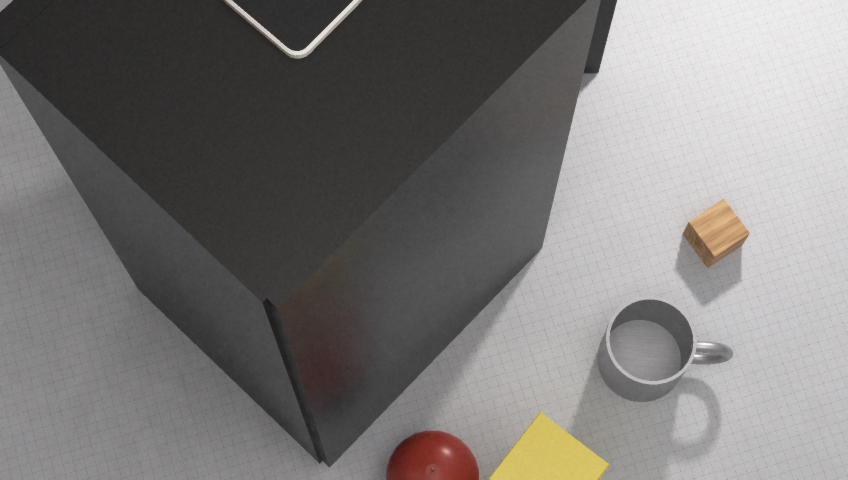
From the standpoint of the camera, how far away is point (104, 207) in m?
1.234

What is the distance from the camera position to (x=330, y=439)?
1418 mm

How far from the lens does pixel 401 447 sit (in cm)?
146.6

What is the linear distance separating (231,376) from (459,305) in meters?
0.223

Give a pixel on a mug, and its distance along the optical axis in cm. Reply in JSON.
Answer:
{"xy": [652, 349], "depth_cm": 154.4}

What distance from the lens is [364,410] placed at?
4.747ft

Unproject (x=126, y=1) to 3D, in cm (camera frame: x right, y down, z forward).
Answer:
(-17.8, -14.3, 102.7)

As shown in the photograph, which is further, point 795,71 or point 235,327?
point 795,71

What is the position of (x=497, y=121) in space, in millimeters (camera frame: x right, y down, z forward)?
(46, -74, 1070)

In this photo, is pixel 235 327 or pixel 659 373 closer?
pixel 235 327

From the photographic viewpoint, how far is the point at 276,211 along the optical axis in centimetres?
99.0

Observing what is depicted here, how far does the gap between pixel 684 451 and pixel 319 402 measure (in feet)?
1.329

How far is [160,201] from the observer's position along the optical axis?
3.253 ft

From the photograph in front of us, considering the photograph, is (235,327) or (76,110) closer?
(76,110)

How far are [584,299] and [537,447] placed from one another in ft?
0.893

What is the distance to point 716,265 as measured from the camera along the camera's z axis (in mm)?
1571

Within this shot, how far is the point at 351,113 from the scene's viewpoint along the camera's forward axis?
100.7 centimetres

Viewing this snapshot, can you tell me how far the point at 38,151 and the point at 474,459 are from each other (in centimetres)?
50.2
